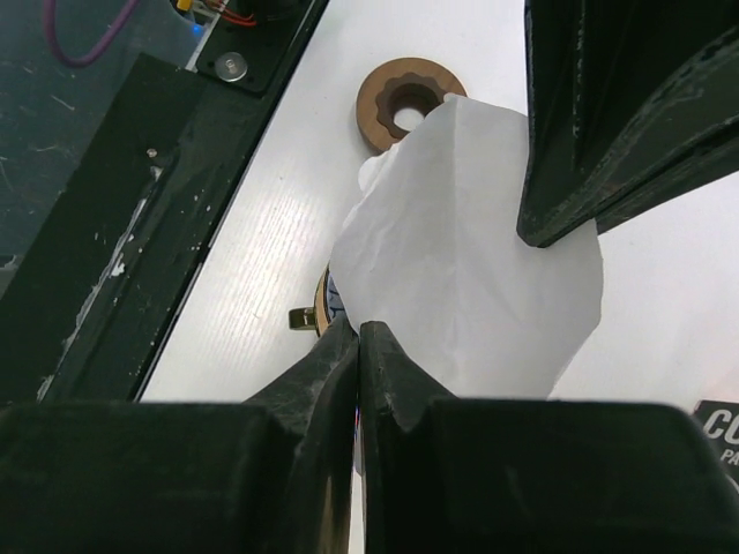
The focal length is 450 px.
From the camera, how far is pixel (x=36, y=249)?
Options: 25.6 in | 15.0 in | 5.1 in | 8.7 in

15.0 in

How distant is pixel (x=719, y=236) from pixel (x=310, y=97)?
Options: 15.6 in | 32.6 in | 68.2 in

15.6 in

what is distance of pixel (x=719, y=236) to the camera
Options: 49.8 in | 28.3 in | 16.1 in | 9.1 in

16.1 in

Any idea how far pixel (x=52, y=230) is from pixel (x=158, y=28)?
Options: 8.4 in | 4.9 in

8.4 in

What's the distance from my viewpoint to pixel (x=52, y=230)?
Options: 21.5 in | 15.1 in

15.1 in

